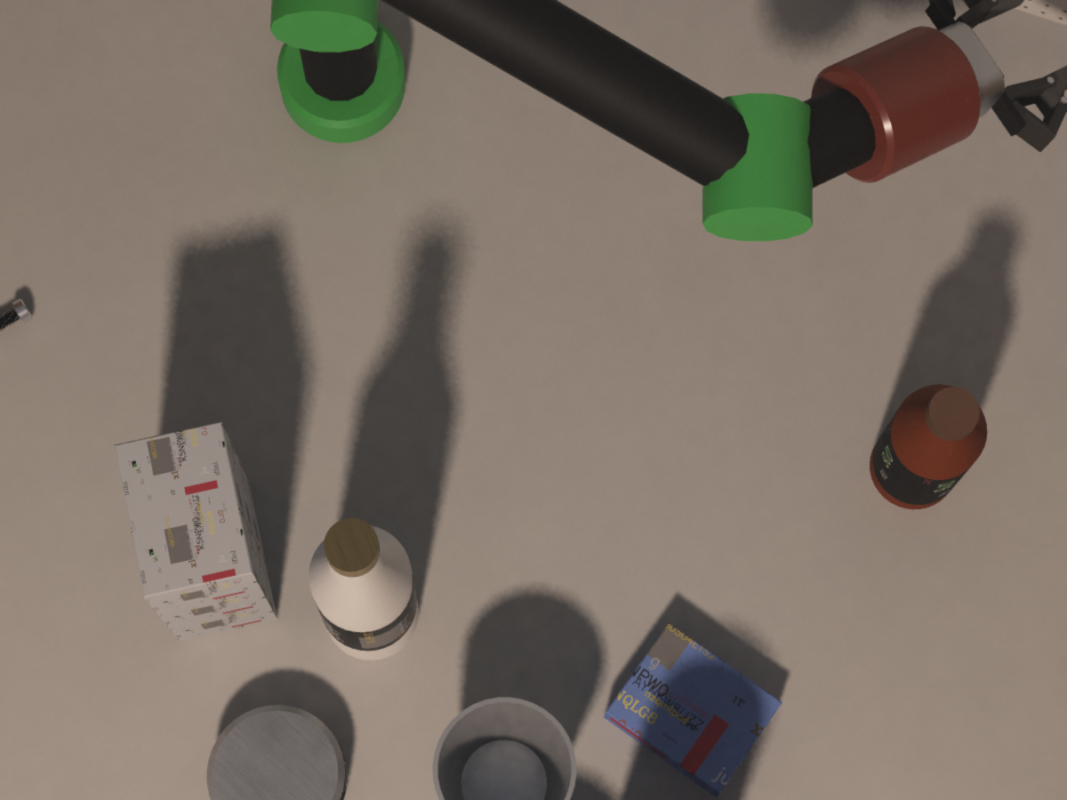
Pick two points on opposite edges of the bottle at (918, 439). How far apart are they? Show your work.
Actual span: about 5.4 cm
Endpoints: (892, 419), (964, 473)
Apparent span = sqrt((964 - 892)^2 + (473 - 419)^2) = 90 px
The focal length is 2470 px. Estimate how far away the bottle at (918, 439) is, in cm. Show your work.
Depth = focal length * actual span / apparent span = 2470 * 5.4 / 90 = 148.2 cm
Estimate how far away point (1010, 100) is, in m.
1.51
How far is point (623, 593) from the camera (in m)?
1.58
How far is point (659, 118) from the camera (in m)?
1.40
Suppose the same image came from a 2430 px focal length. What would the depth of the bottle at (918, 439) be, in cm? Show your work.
Depth = focal length * actual span / apparent span = 2430 * 5.4 / 90 = 145.8 cm
